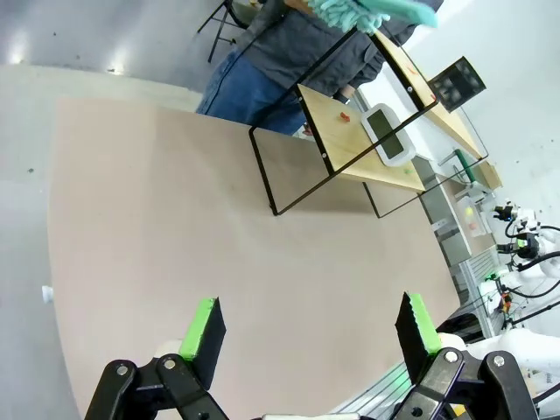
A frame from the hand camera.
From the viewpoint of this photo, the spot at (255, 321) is 474 mm away.
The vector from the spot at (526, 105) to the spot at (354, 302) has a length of 3540 mm.
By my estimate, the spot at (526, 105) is 2624 mm from the camera.
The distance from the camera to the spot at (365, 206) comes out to 855 mm.
